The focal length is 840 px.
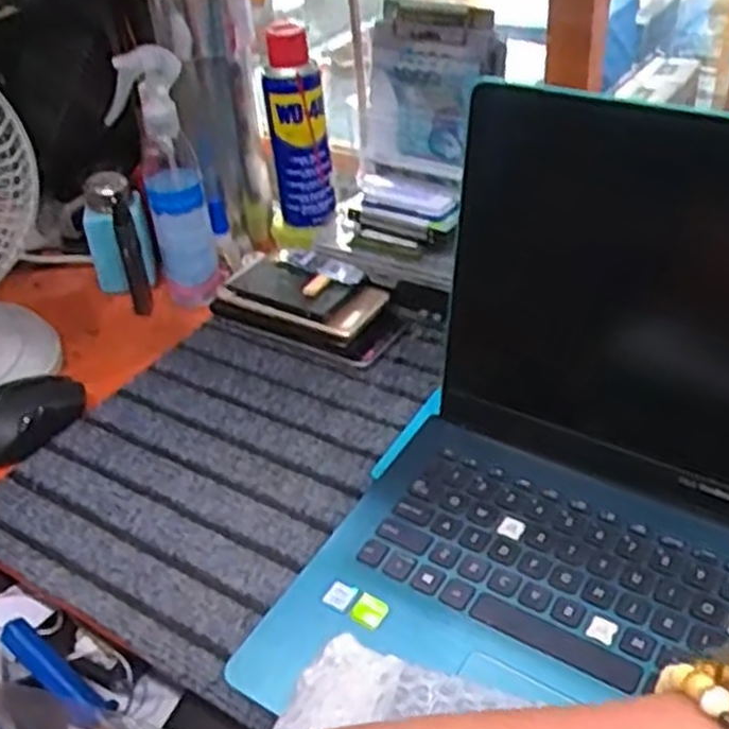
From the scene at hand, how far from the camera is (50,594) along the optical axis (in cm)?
51.9

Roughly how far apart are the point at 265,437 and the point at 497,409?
169mm

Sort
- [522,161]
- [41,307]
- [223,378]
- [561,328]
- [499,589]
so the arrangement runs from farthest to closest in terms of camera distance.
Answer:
[41,307], [223,378], [561,328], [522,161], [499,589]

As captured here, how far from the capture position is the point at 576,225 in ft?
1.88

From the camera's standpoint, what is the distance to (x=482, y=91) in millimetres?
489

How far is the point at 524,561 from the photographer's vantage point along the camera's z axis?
48.5 cm

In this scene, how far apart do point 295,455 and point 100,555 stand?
0.15 m

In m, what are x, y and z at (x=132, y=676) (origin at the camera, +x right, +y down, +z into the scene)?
(-0.171, 0.230, 0.616)

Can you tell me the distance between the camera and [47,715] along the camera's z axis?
24.01 inches

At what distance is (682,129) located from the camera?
0.55m

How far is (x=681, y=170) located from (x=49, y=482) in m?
0.48

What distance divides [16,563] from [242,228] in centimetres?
39.6

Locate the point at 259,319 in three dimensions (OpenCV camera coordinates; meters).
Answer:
(-0.088, -0.037, 0.702)

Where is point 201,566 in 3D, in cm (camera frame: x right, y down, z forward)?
(-10.3, 12.7, 52.8)

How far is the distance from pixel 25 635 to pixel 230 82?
484 millimetres

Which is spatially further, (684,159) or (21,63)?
(21,63)

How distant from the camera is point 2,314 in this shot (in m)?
0.71

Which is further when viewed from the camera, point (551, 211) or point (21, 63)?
point (21, 63)

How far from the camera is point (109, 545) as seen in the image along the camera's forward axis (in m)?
0.55

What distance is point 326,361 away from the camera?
681 millimetres

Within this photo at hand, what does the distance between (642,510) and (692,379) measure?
166 mm

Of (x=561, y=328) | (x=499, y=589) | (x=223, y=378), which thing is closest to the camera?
(x=499, y=589)

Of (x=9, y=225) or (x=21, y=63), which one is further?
(x=21, y=63)
